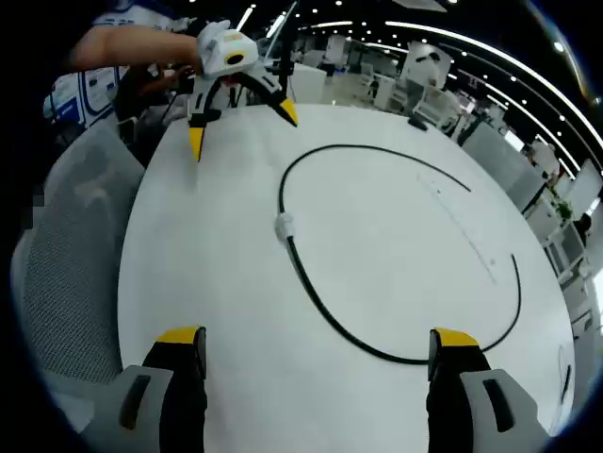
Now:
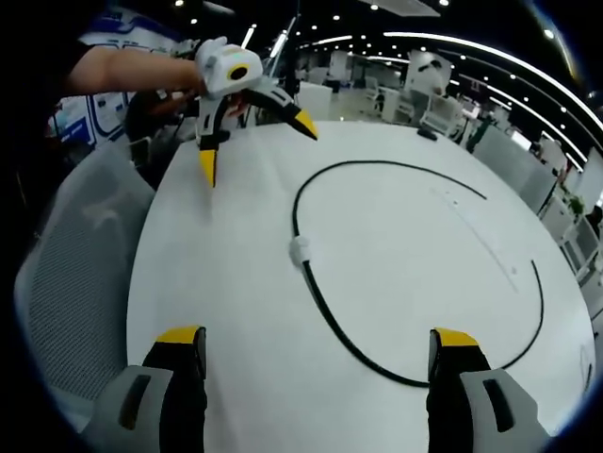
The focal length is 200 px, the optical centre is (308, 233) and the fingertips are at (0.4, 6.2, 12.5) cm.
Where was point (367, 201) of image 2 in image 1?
[354, 183]
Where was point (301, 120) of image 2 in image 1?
[285, 108]
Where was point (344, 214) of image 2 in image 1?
[330, 194]
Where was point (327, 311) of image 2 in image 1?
[310, 287]
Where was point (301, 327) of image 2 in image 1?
[285, 302]
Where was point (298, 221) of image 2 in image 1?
[284, 198]
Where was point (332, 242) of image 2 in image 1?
[316, 220]
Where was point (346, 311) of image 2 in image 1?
[328, 288]
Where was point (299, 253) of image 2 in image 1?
[284, 229]
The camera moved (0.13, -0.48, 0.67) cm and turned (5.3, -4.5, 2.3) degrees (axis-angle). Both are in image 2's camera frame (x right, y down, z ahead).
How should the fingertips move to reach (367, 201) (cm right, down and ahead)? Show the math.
Same point in image 1: (354, 183)
Lens distortion: small
Corrected for the turn = (354, 183) rotated by (-5.3, 4.5, -2.3) degrees = (368, 199)
Shift in y = 199 − 201 = -2 px, too small to triangulate
Estimated depth ≈ 31.9 cm
Right of the camera ≈ 9.9 cm
Down from the camera ≈ -5.4 cm
Offset = (right, down, depth) − fingertips = (9.9, -5.4, 31.9) − (0.4, 6.2, 12.5) = (9.5, -11.6, 19.4) cm
If I closed now, would that point be between the fingertips? no
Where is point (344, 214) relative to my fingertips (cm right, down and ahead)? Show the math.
Same point in image 1: (330, 194)
Lens distortion: small
Corrected for the turn = (330, 194) rotated by (-5.3, 4.5, -2.3) degrees = (344, 211)
Shift in y = 211 − 214 = -3 px, too small to triangulate
Estimated depth ≈ 29.1 cm
Right of the camera = (x − centre x) × depth / focal length = (344 − 308) × 29.1 / 200 = 5.2 cm
Down from the camera = (y − centre y) × depth / focal length = (214 − 233) × 29.1 / 200 = -2.8 cm
Offset = (right, down, depth) − fingertips = (5.2, -2.8, 29.1) − (0.4, 6.2, 12.5) = (4.8, -9.0, 16.6) cm
If I closed now, would that point be between the fingertips? no
